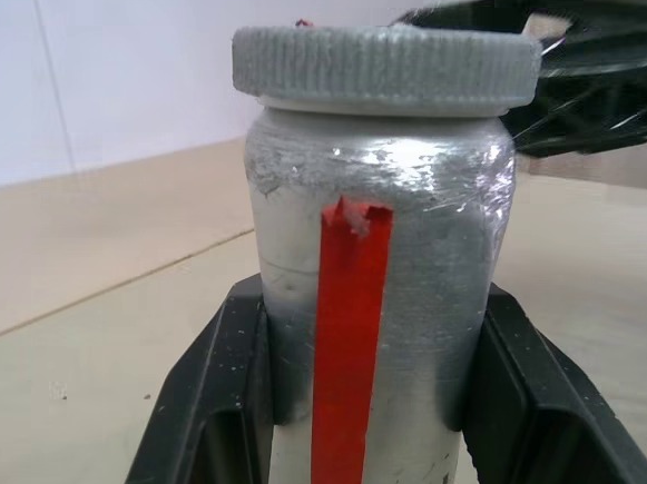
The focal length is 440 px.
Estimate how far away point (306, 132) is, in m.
0.061
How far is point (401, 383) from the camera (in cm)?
6.8
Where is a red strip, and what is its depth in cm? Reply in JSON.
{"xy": [347, 357], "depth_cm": 6.2}
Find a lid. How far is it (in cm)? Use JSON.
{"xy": [386, 69], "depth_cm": 5.5}
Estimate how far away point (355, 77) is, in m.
0.056
